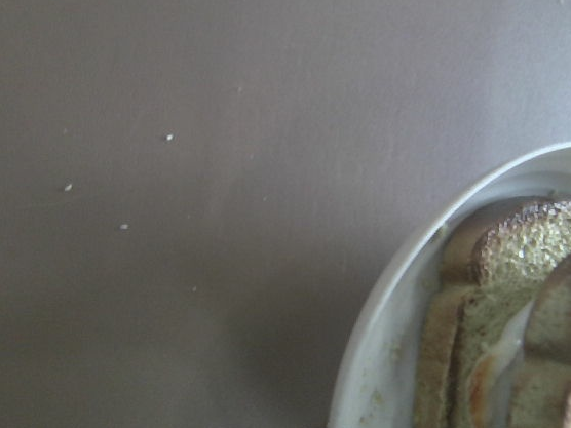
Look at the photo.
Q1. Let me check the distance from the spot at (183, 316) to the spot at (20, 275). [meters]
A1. about 0.059 m

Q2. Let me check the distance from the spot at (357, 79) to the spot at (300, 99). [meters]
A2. about 0.028 m

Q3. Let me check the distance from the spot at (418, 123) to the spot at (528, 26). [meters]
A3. about 0.081 m

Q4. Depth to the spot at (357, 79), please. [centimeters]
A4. about 20.7 cm

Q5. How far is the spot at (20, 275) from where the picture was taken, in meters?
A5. about 0.171 m

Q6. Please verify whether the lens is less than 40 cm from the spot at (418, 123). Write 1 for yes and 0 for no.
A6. 1

